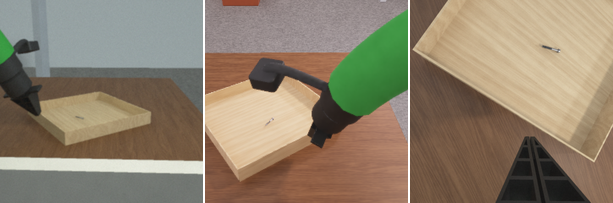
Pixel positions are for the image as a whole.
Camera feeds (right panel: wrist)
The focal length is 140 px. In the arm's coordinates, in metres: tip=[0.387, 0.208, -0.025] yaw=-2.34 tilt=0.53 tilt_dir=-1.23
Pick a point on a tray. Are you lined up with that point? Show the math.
Tray: at (531, 70)
Going straight down, the gripper lands at: (516, 131)
Error right in the picture ≈ 0.018 m
Error up in the picture ≈ 0.083 m
Picture right, in the arm's axes = (cos(yaw), sin(yaw)) = (cos(-2.34), sin(-2.34)) = (-0.696, -0.718)
Picture up, in the arm's axes = (-sin(yaw), cos(yaw)) = (0.718, -0.696)
Move = error right × picture right + error up × picture up = 0.018 × (-0.696, -0.718) + 0.083 × (0.718, -0.696) = (0.047, -0.071) m
Target = tip + move = (0.387, 0.208) + (0.047, -0.071) = (0.434, 0.137) m
Length of the move = √(0.047² + (-0.071)²) = 0.085 m
Lined up (within 0.02 m)? 0.085 ≥ 0.02, so no
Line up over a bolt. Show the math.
Bolt: at (557, 50)
Going straight down, the gripper lands at: (516, 131)
Error right in the picture ≈ 0.055 m
Error up in the picture ≈ 0.112 m
Picture right, in the arm's axes = (cos(yaw), sin(yaw)) = (cos(-2.34), sin(-2.34)) = (-0.696, -0.718)
Picture up, in the arm's axes = (-sin(yaw), cos(yaw)) = (0.718, -0.696)
Move = error right × picture right + error up × picture up = 0.055 × (-0.696, -0.718) + 0.112 × (0.718, -0.696) = (0.042, -0.117) m
Target = tip + move = (0.387, 0.208) + (0.042, -0.117) = (0.429, 0.091) m
Length of the move = √(0.042² + (-0.117)²) = 0.124 m
Lined up before the move (within 0.02 m)? 0.124 ≥ 0.02, so no
